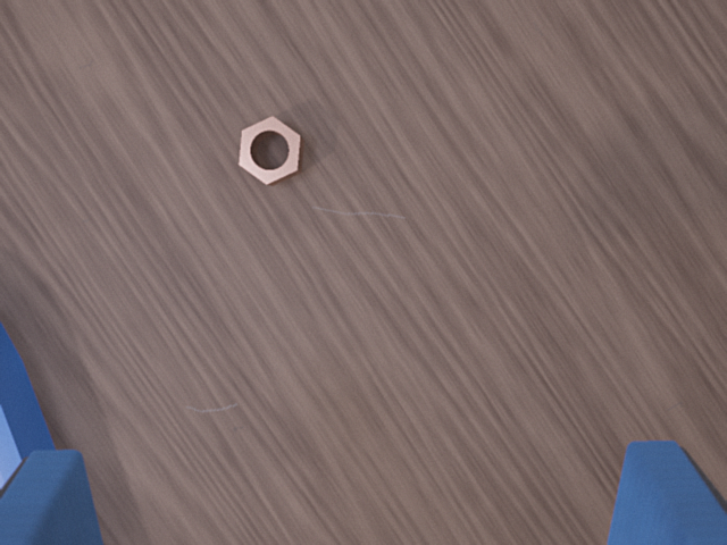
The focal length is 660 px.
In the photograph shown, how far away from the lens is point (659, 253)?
0.183m

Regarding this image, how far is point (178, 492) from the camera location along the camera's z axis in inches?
7.70

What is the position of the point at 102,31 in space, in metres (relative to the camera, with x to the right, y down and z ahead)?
(-0.075, -0.069, 0.189)

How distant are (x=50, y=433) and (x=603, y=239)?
172 mm

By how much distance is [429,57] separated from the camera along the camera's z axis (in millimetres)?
183

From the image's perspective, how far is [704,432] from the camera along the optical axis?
0.185 meters

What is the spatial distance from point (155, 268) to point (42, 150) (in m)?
0.048

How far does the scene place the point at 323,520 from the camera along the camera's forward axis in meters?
0.193

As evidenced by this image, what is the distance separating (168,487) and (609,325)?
0.137 metres

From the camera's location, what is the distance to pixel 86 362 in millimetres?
195

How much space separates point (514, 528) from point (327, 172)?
0.116 m

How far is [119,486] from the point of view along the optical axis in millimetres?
197

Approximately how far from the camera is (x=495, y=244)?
18.5cm

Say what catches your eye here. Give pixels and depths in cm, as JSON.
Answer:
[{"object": "nut", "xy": [253, 142], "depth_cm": 18.2}]

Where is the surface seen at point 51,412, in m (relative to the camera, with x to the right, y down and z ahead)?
(-0.093, 0.042, 0.197)
